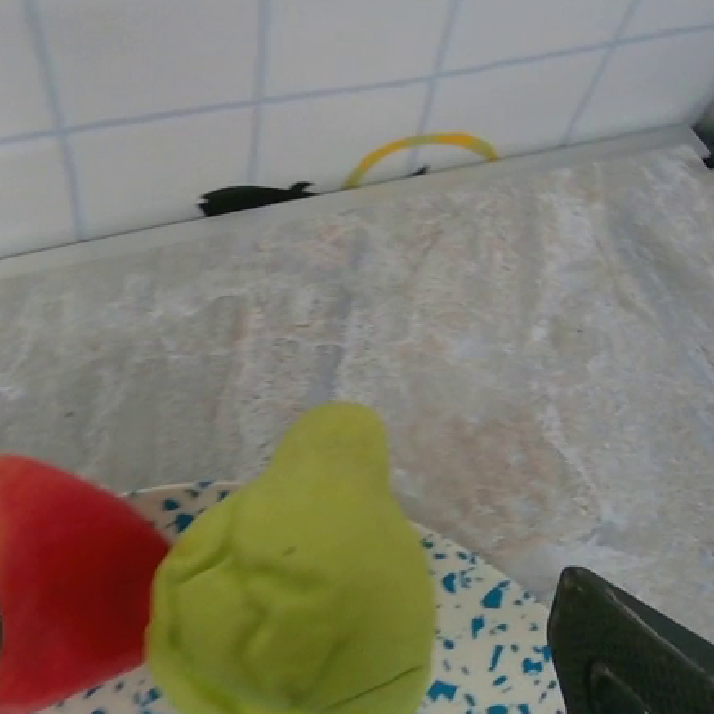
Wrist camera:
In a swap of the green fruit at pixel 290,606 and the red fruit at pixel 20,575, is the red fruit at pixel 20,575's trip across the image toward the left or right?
right
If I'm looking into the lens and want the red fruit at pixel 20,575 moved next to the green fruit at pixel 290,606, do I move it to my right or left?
left
